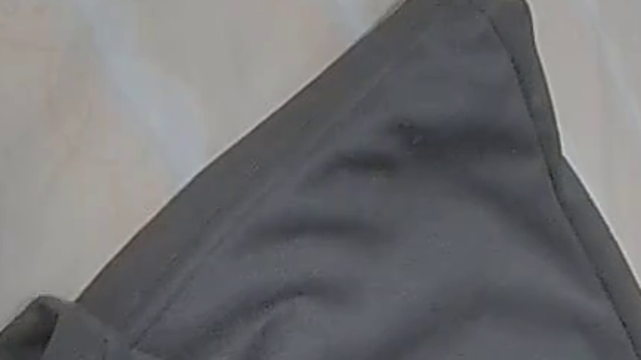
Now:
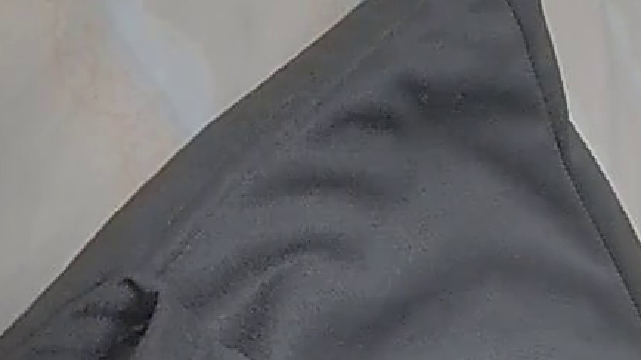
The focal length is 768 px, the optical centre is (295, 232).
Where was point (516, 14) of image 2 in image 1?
[510, 52]
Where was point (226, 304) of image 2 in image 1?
[219, 350]
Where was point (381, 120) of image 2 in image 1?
[374, 162]
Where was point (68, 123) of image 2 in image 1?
[61, 171]
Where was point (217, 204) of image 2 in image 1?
[210, 251]
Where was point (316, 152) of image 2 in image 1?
[310, 197]
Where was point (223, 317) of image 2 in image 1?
out of view
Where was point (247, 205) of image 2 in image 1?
[239, 251]
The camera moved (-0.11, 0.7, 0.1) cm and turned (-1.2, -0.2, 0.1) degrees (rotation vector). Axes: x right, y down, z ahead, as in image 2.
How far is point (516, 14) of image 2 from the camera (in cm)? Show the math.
Match in image 1: (510, 52)
Lens distortion: too large to triangulate
Depth ≈ 24.8 cm
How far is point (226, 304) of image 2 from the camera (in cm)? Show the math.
Match in image 1: (219, 350)
Lens distortion: small
With the camera's turn undone = (219, 350) rotated by (1.2, 0.2, -0.1) degrees = (222, 334)
Parallax in y = 334 - 304 = 30 px
Pixels from centre = 334 - 232 = 102 px
Depth = (focal length * move down - pixels from centre * move ahead) / parallax = (768 * 0.7 - 102 * 0.1) / 30 = (537.6 - 10.2) / 30 = 527.4 / 30 = 17.6 cm
